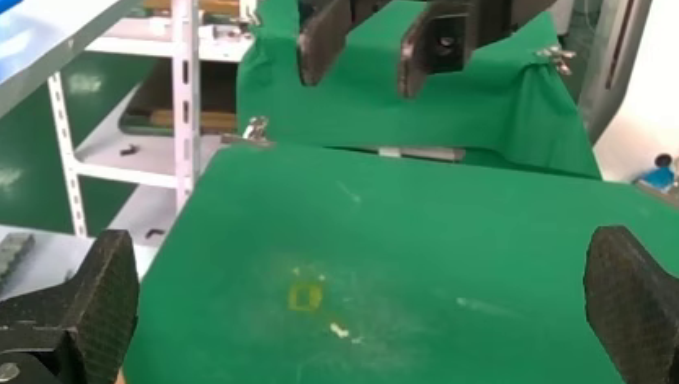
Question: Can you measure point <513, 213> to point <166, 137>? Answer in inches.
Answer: The distance is about 48.4 in.

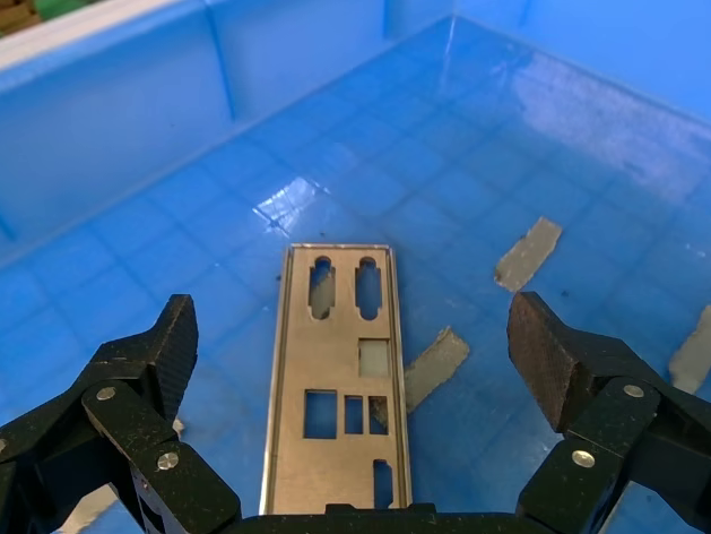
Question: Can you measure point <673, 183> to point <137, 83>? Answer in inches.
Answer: The distance is about 13.2 in.

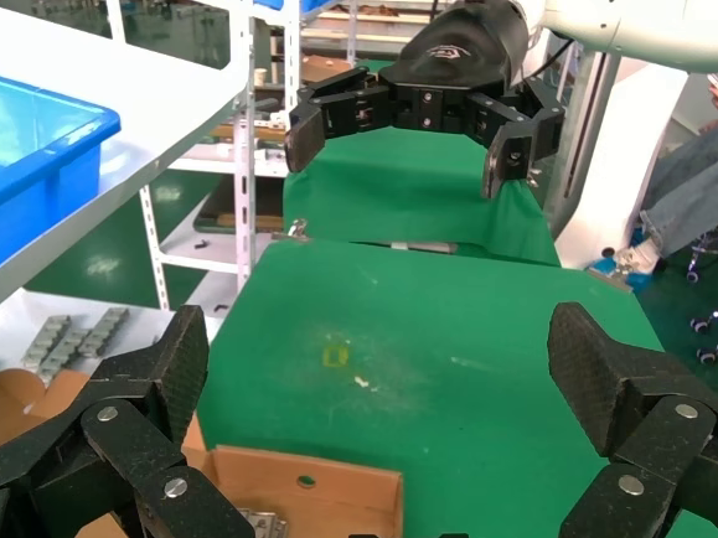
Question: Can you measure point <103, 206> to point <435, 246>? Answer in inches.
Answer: The distance is about 42.0 in.

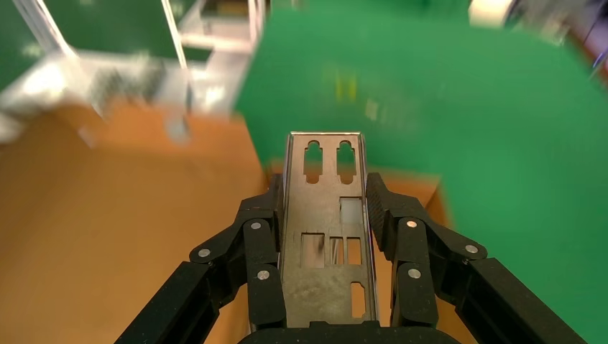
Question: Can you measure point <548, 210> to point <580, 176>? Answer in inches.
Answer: The distance is about 3.3 in.

